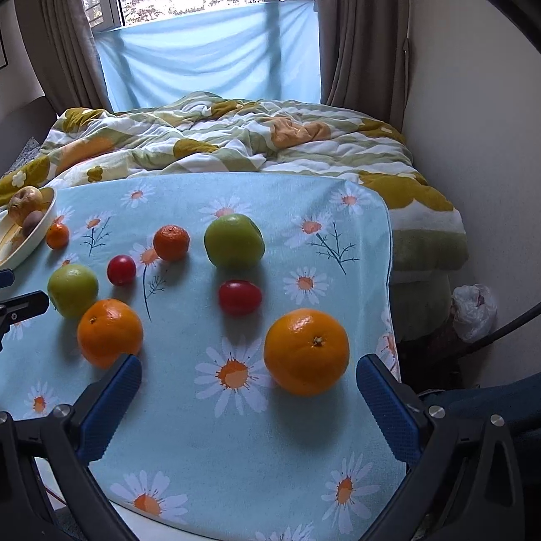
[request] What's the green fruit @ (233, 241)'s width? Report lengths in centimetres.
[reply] Around 4.9 centimetres across.
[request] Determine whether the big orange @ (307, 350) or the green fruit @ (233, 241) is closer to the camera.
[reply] It looks like the big orange is nearer.
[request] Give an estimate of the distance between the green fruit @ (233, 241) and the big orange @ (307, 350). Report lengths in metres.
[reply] They're about 0.106 metres apart.
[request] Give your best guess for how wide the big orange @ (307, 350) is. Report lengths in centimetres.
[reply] Probably around 5.6 centimetres.
